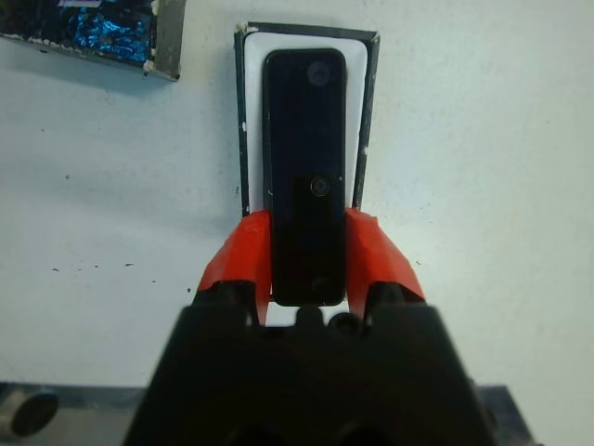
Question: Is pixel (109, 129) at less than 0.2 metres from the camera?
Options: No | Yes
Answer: Yes

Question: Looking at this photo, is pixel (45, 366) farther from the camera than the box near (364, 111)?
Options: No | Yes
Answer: Yes

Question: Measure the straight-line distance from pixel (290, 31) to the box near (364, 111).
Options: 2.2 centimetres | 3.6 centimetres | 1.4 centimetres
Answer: 3.6 centimetres

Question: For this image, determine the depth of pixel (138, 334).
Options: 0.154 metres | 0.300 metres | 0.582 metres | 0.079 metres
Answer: 0.154 metres

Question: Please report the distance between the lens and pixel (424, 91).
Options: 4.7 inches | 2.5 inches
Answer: 4.7 inches

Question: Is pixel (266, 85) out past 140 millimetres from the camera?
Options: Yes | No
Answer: No

